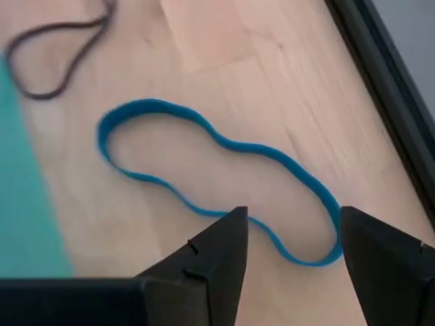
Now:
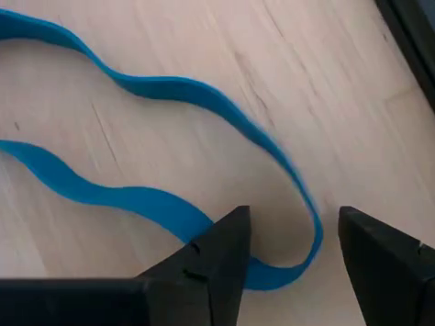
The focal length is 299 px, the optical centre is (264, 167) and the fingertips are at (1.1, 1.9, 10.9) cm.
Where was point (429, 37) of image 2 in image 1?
[407, 136]
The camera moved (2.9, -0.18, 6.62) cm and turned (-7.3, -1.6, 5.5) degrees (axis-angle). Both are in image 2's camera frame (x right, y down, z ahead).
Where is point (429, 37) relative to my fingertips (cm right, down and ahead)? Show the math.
Same point in image 1: (407, 136)
Lens distortion: small
Without the rotation = (407, 136) rotated by (7.3, 1.6, -5.5) degrees = (415, 81)
Shift in y = 81 - 37 = 44 px
Pixels from centre = 81 - 167 = -86 px
Depth = (focal length · move down - pixels from centre · move ahead) / shift = (299 · (-0.18) - (-86) · 6.62) / 44 = (-53.82 - (-569.32)) / 44 = 515.5 / 44 = 11.7 cm
Right of the camera = (x - centre x) · depth / focal length = (429 - 264) · 11.7 / 299 = 6.5 cm
Down from the camera = (y - centre y) · depth / focal length = (37 - 167) · 11.7 / 299 = -5.1 cm
Offset = (right, down, depth) - fingertips = (6.5, -5.1, 11.7) - (1.1, 1.9, 10.9) = (5.4, -7.0, 0.8) cm
Between the fingers? no
